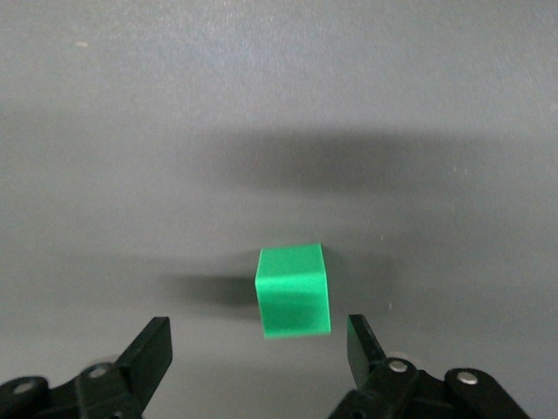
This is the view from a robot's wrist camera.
### Can you tell how far the green cube at (295, 290) is from the camera?
About 164mm

### Given the wrist camera frame, should the end effector be moved up or down to point directly at the green cube at (295, 290)?
Up

### How far to the side of the end effector does the green cube at (295, 290) lie?
17mm right

